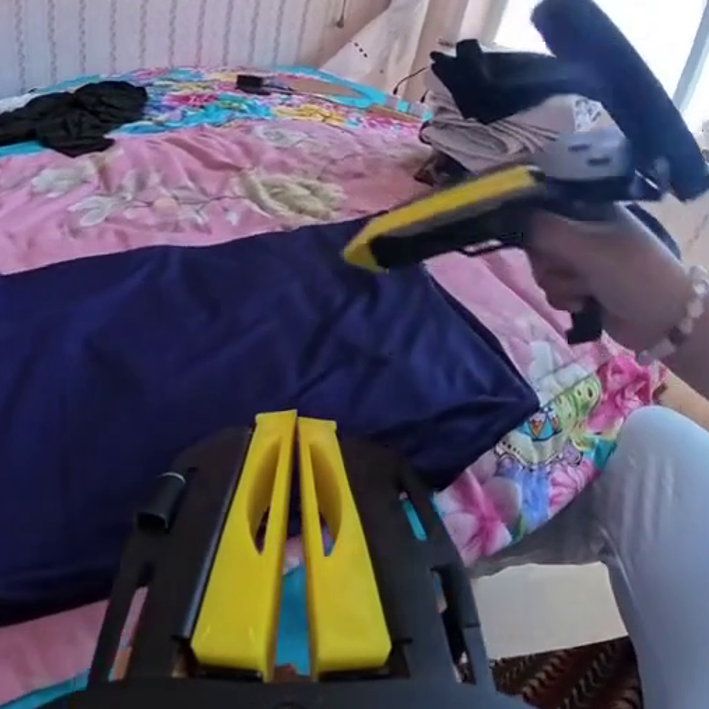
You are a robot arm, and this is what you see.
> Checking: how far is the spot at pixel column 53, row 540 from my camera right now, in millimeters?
184 mm
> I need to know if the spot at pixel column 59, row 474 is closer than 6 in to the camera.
nope
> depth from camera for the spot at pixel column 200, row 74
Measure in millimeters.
1374 mm
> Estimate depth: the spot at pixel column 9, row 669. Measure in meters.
0.125 m
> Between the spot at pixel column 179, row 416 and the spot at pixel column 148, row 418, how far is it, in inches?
0.9 in
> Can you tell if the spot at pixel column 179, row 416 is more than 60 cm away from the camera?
nope
